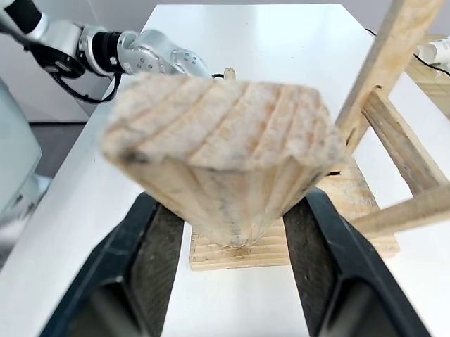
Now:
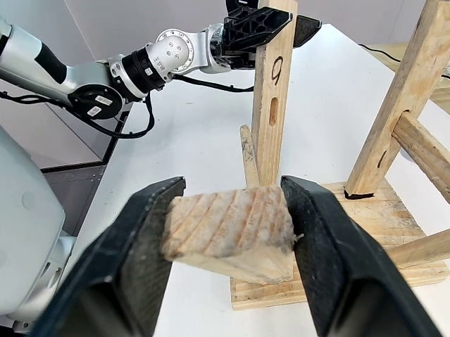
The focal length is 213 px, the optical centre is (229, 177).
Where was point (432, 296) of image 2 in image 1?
hidden
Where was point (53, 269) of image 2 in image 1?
[25, 203]
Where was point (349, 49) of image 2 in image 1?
[356, 33]
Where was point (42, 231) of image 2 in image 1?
[16, 163]
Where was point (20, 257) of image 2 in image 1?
out of view
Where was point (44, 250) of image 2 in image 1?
[16, 182]
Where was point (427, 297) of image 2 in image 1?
hidden
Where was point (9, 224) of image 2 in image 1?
out of view
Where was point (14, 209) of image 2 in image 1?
out of view
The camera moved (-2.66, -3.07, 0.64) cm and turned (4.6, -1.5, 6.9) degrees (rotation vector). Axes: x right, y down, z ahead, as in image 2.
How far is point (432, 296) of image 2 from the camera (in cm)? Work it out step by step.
In image 1: hidden, so can't triangulate
Depth: about 23.3 cm
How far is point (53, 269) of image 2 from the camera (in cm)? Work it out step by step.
In image 1: (25, 203)
Lens distortion: small
Corrected for the turn = (25, 203) rotated by (-4.6, 1.5, -6.9) degrees = (38, 244)
Shift in y = 244 - 269 = -25 px
Pixels from centre = 244 - 177 = 67 px
Depth = (focal length * move down - pixels from centre * move ahead) / shift = (213 * (-3.07) - 67 * 0.64) / (-25) = (-653.91 - 42.88) / (-25) = -696.79 / (-25) = 27.9 cm
